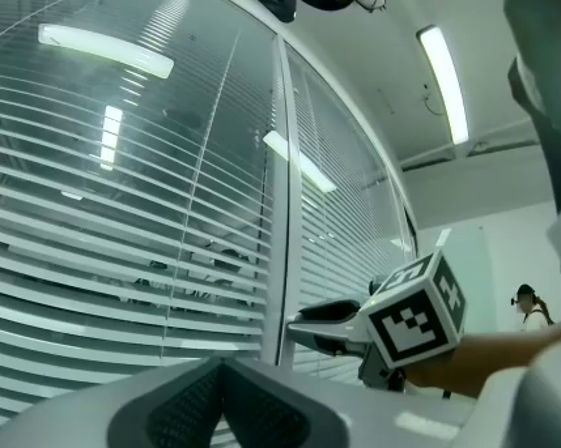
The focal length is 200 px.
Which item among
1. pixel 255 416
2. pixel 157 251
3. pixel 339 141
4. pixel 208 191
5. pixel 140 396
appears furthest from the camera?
pixel 339 141

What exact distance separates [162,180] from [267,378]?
9.52 inches

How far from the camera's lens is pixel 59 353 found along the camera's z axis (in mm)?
77

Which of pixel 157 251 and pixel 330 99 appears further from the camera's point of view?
pixel 330 99

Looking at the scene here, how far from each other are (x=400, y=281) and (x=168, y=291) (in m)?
0.23

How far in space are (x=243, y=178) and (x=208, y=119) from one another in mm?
120

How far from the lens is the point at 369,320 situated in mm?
152

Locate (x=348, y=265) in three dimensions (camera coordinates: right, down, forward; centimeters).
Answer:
(18.9, 10.9, 54.5)

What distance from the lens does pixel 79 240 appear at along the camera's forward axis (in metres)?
0.13

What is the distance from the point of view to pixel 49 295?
8.9 centimetres

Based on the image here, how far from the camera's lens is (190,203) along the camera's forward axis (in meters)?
0.23

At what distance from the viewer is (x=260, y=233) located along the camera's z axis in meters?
0.32

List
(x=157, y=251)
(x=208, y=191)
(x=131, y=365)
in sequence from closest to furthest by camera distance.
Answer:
(x=131, y=365)
(x=157, y=251)
(x=208, y=191)

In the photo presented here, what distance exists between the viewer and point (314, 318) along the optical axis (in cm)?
26.7

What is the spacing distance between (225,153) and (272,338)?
29.8 centimetres

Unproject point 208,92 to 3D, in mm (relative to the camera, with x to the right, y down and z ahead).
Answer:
(-119, -256, 335)

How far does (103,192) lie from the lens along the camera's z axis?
16.0 cm

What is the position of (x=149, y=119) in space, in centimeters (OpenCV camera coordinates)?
(-17.0, -15.7, 22.9)

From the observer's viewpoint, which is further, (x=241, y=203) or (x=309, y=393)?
(x=241, y=203)

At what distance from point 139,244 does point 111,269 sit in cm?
4.1

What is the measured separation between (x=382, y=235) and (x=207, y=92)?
2.853 feet

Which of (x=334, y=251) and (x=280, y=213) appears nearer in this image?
(x=280, y=213)

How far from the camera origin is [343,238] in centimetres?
56.3
